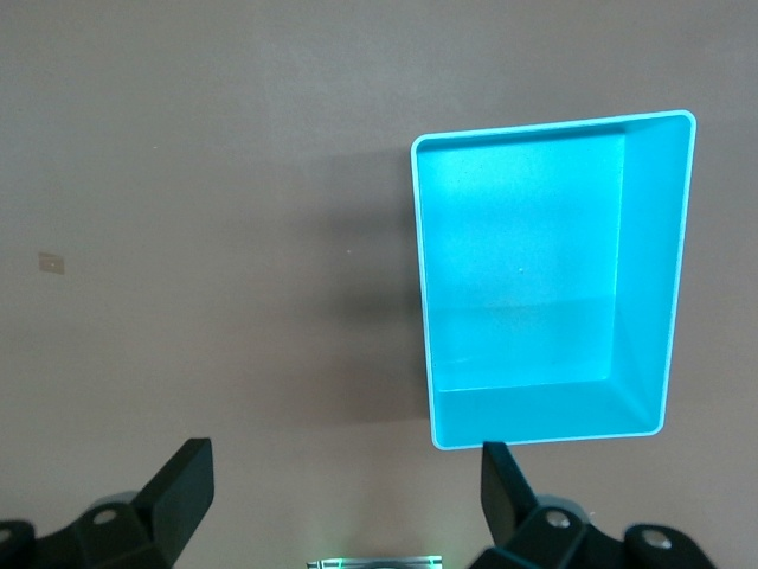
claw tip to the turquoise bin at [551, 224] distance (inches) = 16.5
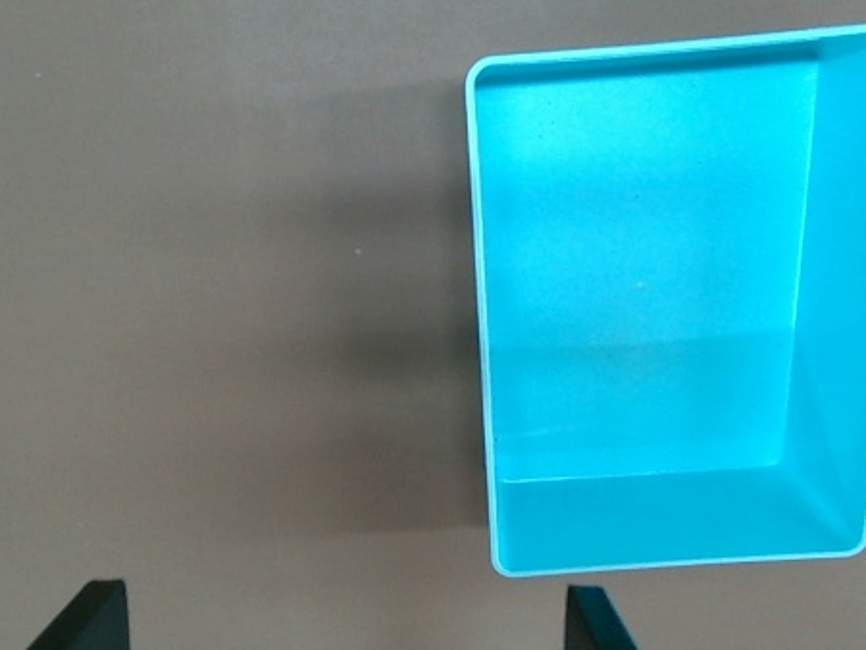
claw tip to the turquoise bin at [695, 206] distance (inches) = 16.6
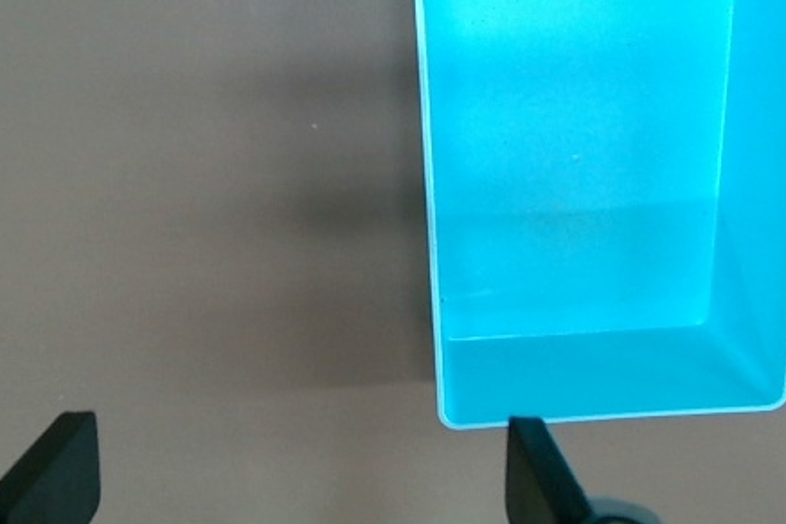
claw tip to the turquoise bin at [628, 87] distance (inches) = 16.7
